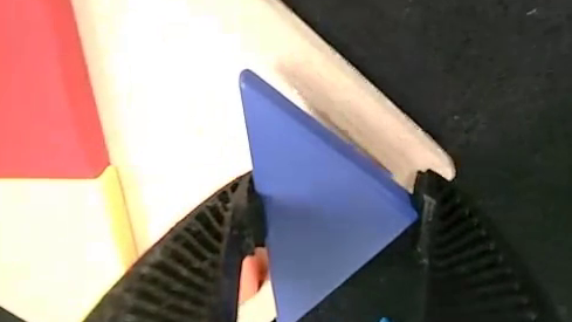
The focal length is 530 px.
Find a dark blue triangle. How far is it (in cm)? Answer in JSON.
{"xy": [318, 211], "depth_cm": 12.5}
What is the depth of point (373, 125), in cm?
13.4
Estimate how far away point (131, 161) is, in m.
0.142
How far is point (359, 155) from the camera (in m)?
0.124
